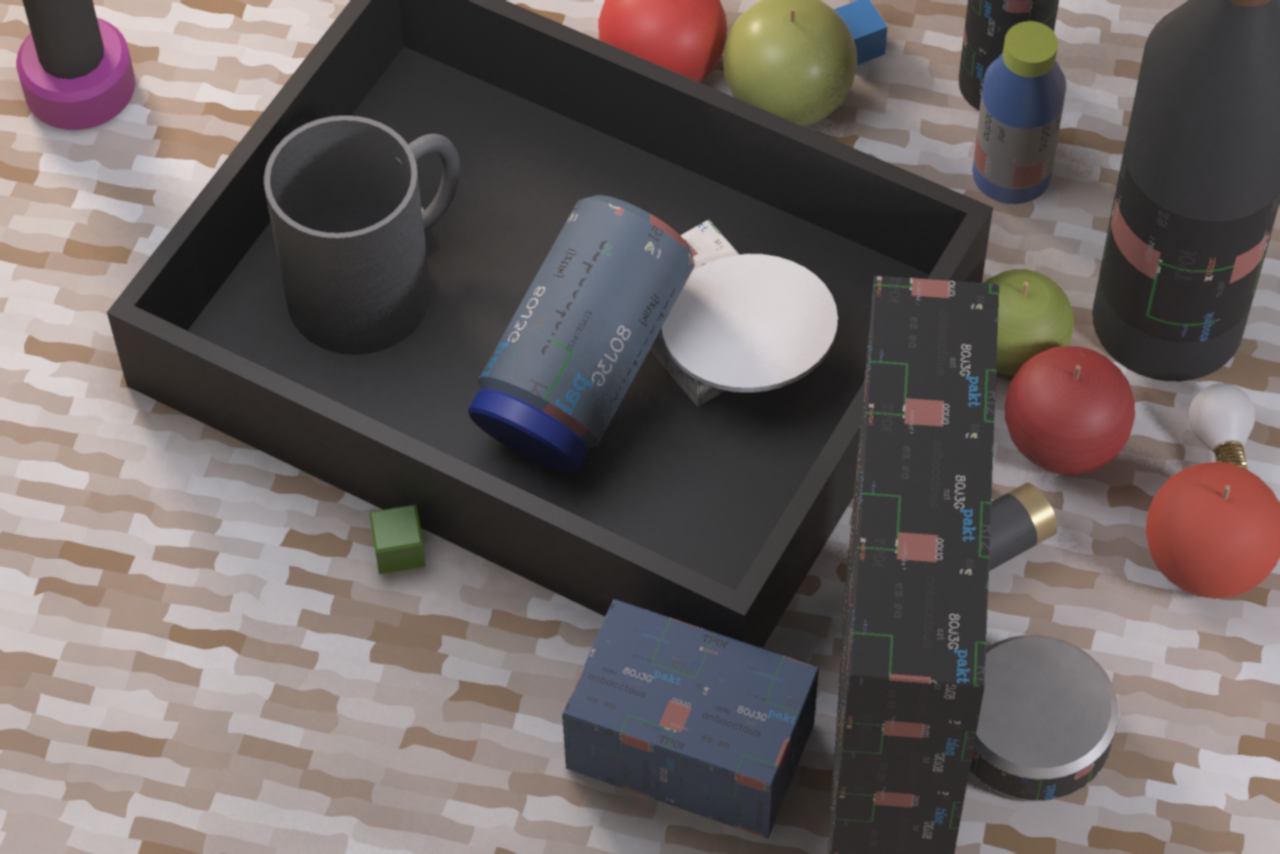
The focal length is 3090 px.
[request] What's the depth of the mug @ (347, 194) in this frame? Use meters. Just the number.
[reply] 1.79
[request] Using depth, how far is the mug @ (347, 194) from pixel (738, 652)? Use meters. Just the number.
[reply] 0.38
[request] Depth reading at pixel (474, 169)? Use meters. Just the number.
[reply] 1.85
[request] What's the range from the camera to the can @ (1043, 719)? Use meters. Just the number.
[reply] 1.62
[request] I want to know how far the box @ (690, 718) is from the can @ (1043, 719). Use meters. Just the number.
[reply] 0.19
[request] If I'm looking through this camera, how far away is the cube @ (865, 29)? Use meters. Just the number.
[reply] 1.88
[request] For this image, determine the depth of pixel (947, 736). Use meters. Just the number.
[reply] 1.37
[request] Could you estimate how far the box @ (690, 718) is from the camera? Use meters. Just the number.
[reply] 1.58
